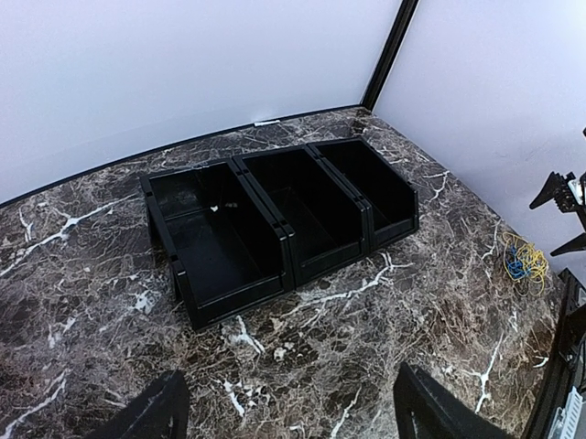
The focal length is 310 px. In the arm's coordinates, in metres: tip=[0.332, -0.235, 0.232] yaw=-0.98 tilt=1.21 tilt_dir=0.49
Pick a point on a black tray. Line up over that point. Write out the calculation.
Black tray: pixel (226, 247)
Going straight down, the gripper lands at: (234, 438)
Offset right in the image ≈ -0.029 m
Offset up in the image ≈ 0.226 m
Image right, in the arm's axes = (cos(yaw), sin(yaw)) = (cos(-0.98), sin(-0.98)) = (0.557, -0.830)
Image up, in the arm's axes = (-sin(yaw), cos(yaw)) = (0.830, 0.557)
Move = offset right × image right + offset up × image up = -0.029 × (0.557, -0.830) + 0.226 × (0.830, 0.557) = (0.171, 0.150) m
Goal = tip + move = (0.332, -0.235) + (0.171, 0.150) = (0.503, -0.085) m
Length of the move = √(0.171² + 0.150²) = 0.227 m
Lined up already (within 0.02 m)? 0.227 ≥ 0.02, so no
